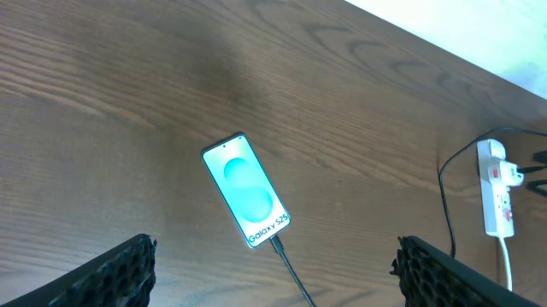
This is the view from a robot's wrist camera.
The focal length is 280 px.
Would the phone go between two walls 4 in apart?
Answer: Yes.
Longest visible extent of the phone? Reply in plain English.
Answer: The real-world length of the phone comes to approximately 5.8 in.
